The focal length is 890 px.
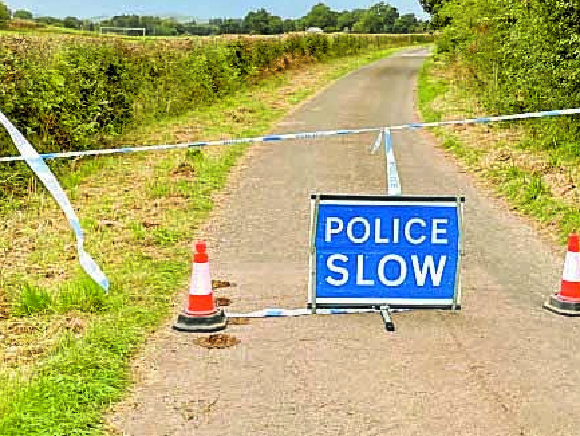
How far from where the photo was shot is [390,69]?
137 ft

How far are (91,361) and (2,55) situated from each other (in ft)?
21.7

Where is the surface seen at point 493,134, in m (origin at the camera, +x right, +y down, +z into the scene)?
(3.54, -1.43, 15.06)

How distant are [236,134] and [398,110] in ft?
21.0

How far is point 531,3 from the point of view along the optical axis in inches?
516

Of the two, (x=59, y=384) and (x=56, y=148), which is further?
(x=56, y=148)

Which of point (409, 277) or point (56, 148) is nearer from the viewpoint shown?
point (409, 277)

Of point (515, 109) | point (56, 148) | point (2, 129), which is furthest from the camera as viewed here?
point (515, 109)

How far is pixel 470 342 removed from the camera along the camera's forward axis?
18.2ft

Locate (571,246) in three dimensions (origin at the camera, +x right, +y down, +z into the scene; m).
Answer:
(1.94, 0.20, 6.00)

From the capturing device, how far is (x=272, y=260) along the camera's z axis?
25.0 feet

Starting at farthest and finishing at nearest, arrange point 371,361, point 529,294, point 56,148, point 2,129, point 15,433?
point 56,148, point 2,129, point 529,294, point 371,361, point 15,433

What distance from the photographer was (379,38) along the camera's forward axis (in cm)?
7781

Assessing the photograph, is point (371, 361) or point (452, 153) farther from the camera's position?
point (452, 153)

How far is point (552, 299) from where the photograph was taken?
242 inches

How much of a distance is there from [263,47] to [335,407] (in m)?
29.0

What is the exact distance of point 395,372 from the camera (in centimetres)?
508

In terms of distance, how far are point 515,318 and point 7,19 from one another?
3347cm

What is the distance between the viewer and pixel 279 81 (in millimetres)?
32455

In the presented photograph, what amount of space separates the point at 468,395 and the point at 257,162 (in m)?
8.48

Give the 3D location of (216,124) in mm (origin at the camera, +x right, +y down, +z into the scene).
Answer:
(-1464, -1922, 18176)

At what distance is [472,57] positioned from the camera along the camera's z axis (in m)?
21.3

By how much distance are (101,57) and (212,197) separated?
18.3 ft
